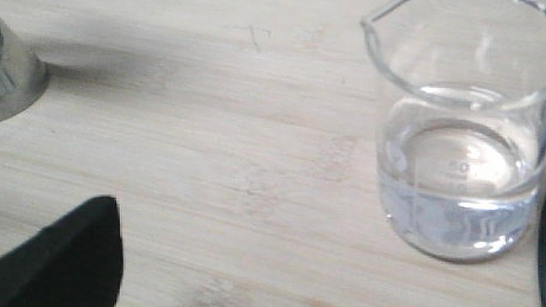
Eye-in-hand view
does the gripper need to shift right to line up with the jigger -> No.
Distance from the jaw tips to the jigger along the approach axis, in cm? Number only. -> 9.8
